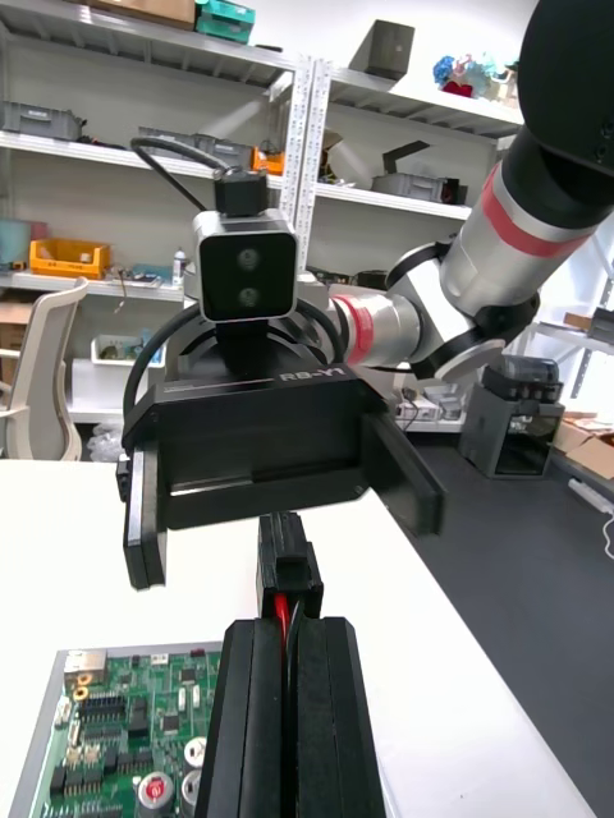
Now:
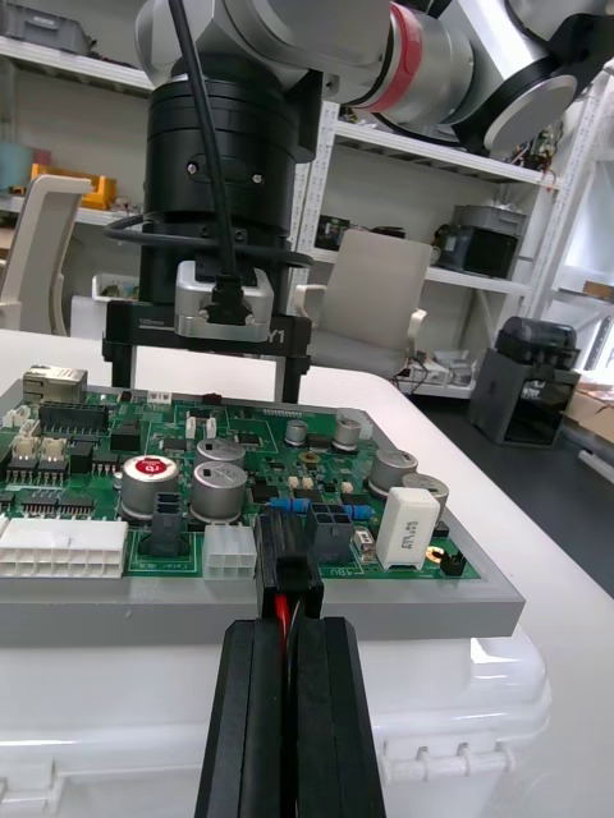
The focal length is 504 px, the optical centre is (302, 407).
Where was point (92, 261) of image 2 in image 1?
[90, 319]
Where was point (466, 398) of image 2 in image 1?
[457, 432]
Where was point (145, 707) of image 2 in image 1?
out of view
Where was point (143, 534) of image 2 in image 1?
out of view
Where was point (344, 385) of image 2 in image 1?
hidden
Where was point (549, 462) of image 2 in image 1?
[539, 493]
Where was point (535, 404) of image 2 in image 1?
[523, 435]
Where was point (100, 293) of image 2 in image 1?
[99, 356]
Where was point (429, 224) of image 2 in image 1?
hidden
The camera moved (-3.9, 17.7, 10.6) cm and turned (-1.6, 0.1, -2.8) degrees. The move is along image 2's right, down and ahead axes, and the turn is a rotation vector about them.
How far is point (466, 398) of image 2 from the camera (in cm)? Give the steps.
In image 1: (457, 432)
Lens distortion: small
Without the rotation = (457, 432) rotated by (1.6, -0.1, 2.8) degrees = (455, 425)
Disparity in y = 425 − 398 = 27 px
Pixels from centre = 425 − 407 = 18 px
Depth = (focal length × move down − pixels from centre × move ahead) ÷ disparity = (504 × 17.7 − 18 × 10.6) ÷ 27 = (8920.8 − 190.8) ÷ 27 = 8730 ÷ 27 = 323.3 cm
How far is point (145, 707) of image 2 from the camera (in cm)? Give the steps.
In image 1: out of view, so can't triangulate
Depth ≈ 14.6 cm
